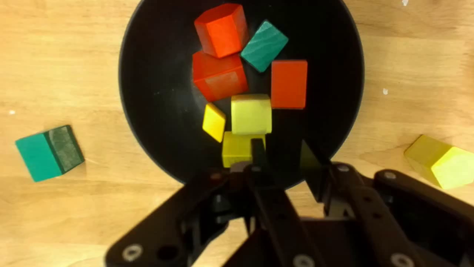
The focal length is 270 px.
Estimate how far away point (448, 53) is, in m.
0.246
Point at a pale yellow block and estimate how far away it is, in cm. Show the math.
Pixel: (251, 114)
Edge pixels: (231, 114), (271, 114)
Apparent span = 271 - 231 = 40 px
Physical span ≈ 3.1 cm
Depth = focal length · physical span / apparent span = 270 · 3.1 / 40 = 20.9 cm
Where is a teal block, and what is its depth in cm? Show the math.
Pixel: (264, 46)
Edge pixels: (249, 64), (277, 29)
Apparent span = √((277 - 249)² + (64 - 29)²) = 45 px
Physical span ≈ 3.3 cm
Depth = focal length · physical span / apparent span = 270 · 3.3 / 45 = 19.8 cm
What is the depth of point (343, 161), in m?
0.273
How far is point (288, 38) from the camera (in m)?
0.222
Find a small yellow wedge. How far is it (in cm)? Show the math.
Pixel: (214, 122)
Edge pixels: (203, 121), (224, 124)
Apparent span = √((224 - 203)² + (124 - 121)²) = 21 px
Physical span ≈ 1.9 cm
Depth = focal length · physical span / apparent span = 270 · 1.9 / 21 = 24.4 cm
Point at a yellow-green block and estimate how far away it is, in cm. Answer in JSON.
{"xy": [237, 146], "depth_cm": 21.1}
